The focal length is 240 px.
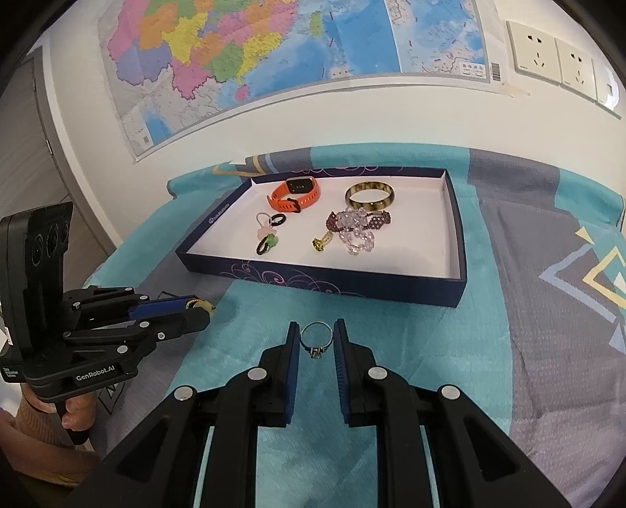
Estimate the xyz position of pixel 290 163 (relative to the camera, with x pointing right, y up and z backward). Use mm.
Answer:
(-42, 185, -389)

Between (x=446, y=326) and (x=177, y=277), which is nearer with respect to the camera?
(x=446, y=326)

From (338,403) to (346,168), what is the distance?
0.912ft

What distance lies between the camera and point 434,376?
12.8 cm

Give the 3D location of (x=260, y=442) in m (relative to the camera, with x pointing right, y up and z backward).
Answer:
(-0.035, -0.111, -0.121)

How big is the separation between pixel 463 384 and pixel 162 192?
0.827m

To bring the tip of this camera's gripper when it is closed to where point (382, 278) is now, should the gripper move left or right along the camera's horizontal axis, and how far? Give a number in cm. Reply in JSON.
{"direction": "right", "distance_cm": 4.6}

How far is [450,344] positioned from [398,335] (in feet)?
0.125

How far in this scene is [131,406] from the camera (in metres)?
0.146

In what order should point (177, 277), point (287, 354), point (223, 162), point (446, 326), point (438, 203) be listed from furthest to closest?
point (223, 162)
point (177, 277)
point (438, 203)
point (446, 326)
point (287, 354)

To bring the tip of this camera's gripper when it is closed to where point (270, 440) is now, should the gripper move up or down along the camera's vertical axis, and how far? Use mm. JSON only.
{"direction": "down", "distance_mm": 72}

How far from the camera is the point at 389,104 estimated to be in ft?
0.917

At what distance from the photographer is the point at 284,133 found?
373 millimetres

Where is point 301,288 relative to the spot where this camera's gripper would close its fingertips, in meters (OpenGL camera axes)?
(-0.013, 0.020, -0.078)

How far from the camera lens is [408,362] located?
14.0 centimetres

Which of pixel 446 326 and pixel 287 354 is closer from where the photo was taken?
pixel 287 354

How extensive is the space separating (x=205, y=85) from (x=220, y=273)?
0.398 metres

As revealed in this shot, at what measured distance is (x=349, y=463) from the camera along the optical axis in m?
0.103

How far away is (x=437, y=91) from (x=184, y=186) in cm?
58.0

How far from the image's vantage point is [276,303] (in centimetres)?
20.4

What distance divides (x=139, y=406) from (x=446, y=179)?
0.407 meters

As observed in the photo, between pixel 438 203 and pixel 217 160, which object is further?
pixel 217 160

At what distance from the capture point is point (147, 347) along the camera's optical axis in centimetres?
11.6

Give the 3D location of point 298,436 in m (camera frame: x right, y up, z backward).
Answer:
(-0.010, -0.103, -0.121)

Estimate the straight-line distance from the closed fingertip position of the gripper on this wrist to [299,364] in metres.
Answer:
0.044

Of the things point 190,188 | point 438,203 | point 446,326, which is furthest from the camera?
point 190,188

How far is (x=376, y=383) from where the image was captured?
0.072 meters
